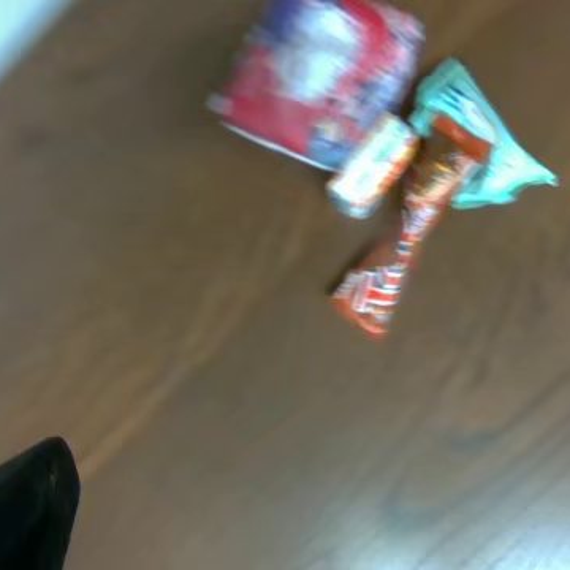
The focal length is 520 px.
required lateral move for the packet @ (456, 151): right
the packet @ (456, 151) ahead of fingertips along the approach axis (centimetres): 32.1
